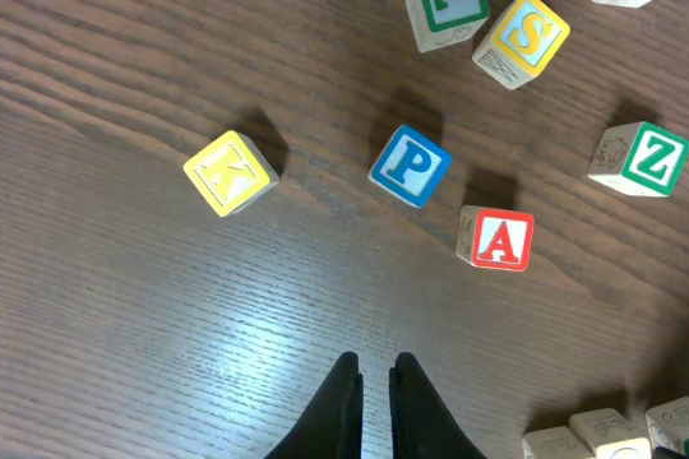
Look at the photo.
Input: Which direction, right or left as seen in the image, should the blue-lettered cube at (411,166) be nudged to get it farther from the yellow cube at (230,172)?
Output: right
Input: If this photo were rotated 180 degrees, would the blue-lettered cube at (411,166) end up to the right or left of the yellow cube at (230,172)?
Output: left
